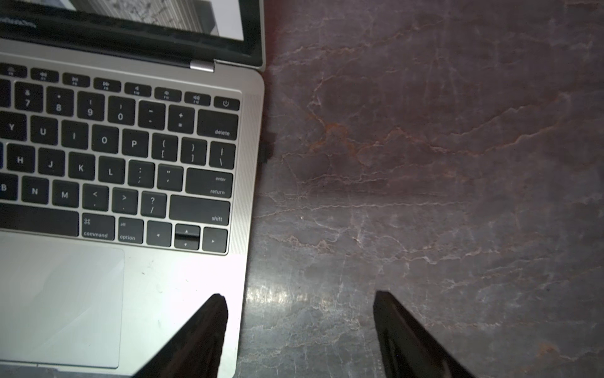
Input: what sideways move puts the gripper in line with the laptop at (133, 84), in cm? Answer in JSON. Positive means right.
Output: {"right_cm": -10.9}
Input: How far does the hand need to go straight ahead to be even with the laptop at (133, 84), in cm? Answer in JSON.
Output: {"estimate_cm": 8.6}
